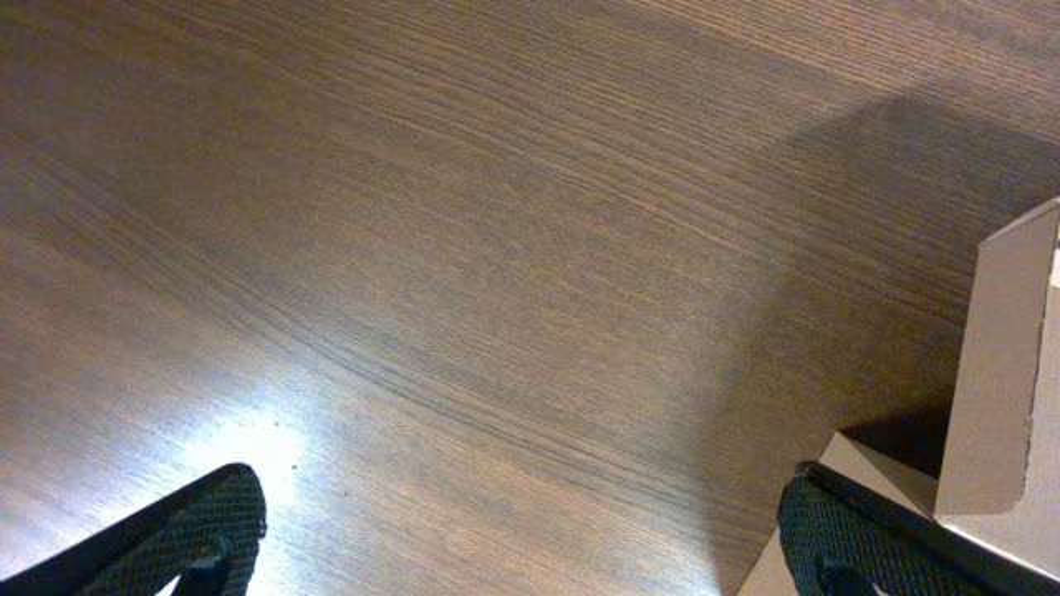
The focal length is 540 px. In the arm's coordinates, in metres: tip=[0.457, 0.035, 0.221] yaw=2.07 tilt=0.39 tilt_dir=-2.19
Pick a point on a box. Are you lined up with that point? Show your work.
Box: at (999, 482)
Going straight down, the gripper lands at: (597, 315)
Offset right in the picture ~ 0.149 m
Offset up in the picture ~ -0.039 m
Picture right, in the arm's axes = (cos(yaw), sin(yaw)) = (cos(2.07), sin(2.07)) = (-0.479, 0.878)
Picture up, in the arm's axes = (-sin(yaw), cos(yaw)) = (-0.878, -0.479)
Move = offset right * picture right + offset up * picture up = 0.149 * (-0.479, 0.878) + (-0.039) * (-0.878, -0.479) = (-0.037, 0.150) m
Target = tip + move = (0.457, 0.035) + (-0.037, 0.150) = (0.420, 0.185) m
Distance to move = sqrt((-0.037)**2 + 0.150**2) = 0.154 m
Lined up (within 0.02 m)? 0.154 >= 0.02, so no
